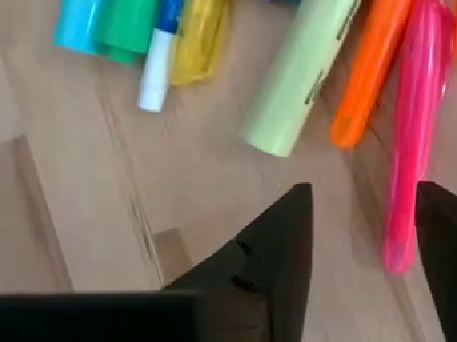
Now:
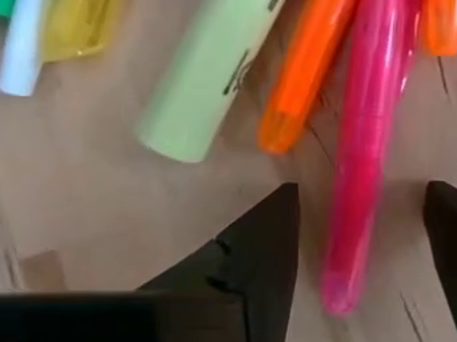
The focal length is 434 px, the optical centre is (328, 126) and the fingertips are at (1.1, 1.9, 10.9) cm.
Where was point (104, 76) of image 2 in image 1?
[213, 95]
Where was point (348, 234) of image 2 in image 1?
[401, 211]
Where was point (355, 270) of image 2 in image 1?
[408, 239]
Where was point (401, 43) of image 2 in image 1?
[439, 60]
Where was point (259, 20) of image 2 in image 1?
[329, 47]
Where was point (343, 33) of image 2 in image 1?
[393, 55]
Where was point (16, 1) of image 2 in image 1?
[151, 42]
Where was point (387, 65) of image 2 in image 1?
[428, 78]
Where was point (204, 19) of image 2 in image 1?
[290, 49]
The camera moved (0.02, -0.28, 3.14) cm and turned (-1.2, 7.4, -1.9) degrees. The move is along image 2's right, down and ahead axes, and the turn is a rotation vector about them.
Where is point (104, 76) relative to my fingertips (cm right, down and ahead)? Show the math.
Match in image 1: (213, 95)
Lens distortion: small
Without the rotation = (213, 95) rotated by (1.2, -7.4, 1.9) degrees = (152, 79)
Disparity in x = 152 - 104 = 48 px
Pixels from centre = 152 - 328 = -176 px
Depth = (focal length * move right - pixels from centre * move ahead) / disparity = (434 * 0.02 - (-176) * 3.14) / 48 = (8.68 - (-552.64)) / 48 = 561.32 / 48 = 11.7 cm
Right of the camera = (x - centre x) * depth / focal length = (104 - 328) * 11.7 / 434 = -6.0 cm
Down from the camera = (y - centre y) * depth / focal length = (76 - 126) * 11.7 / 434 = -1.3 cm
Offset = (right, down, depth) - fingertips = (-6.0, -1.3, 11.7) - (1.1, 1.9, 10.9) = (-7.1, -3.2, 0.8) cm
Between the fingers? no
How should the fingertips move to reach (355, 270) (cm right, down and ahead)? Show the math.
Match in image 1: (408, 239)
Lens distortion: small
Without the rotation = (408, 239) rotated by (1.2, -7.4, 1.9) degrees = (347, 229)
Disparity in y = 229 - 270 = -41 px
Pixels from centre = 229 - 126 = 103 px
Depth = (focal length * move down - pixels from centre * move ahead) / disparity = (434 * (-0.28) - 103 * 3.14) / (-41) = (-121.52 - 323.42) / (-41) = -444.94 / (-41) = 10.9 cm
Right of the camera = (x - centre x) * depth / focal length = (355 - 328) * 10.9 / 434 = 0.7 cm
Down from the camera = (y - centre y) * depth / focal length = (270 - 126) * 10.9 / 434 = 3.6 cm
Offset = (right, down, depth) - fingertips = (0.7, 3.6, 10.9) - (1.1, 1.9, 10.9) = (-0.4, 1.7, 0.0) cm
Between the fingers? maybe
